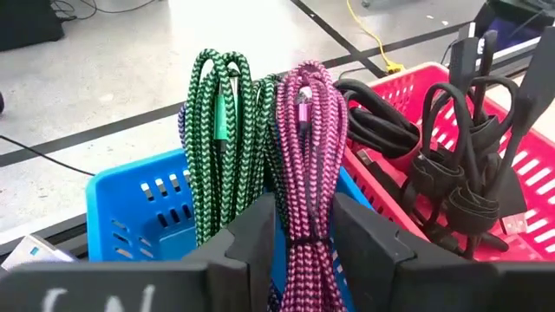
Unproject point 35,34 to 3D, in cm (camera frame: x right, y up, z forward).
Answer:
(-146.6, 74.6, 166.6)

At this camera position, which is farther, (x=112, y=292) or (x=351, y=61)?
(x=351, y=61)

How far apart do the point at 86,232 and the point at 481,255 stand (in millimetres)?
229

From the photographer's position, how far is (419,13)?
2.235 metres

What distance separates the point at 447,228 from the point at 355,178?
0.187 feet

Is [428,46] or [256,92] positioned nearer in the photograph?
[256,92]

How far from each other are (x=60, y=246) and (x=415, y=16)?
2.648 metres

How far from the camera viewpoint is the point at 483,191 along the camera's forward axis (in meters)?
0.127

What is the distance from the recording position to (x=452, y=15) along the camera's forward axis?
2.249 m

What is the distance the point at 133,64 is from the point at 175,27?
0.458 meters

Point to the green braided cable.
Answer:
[214,121]

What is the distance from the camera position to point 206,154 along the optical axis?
0.336 ft

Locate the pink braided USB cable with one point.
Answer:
(305, 130)

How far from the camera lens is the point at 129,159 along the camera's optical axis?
123.5 centimetres

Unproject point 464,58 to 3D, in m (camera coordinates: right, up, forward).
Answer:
(0.081, 0.044, 0.123)

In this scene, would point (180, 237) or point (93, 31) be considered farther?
point (93, 31)

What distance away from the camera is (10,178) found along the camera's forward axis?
114.7 centimetres

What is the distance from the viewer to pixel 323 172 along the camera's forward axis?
0.344ft

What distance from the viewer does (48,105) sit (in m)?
1.401
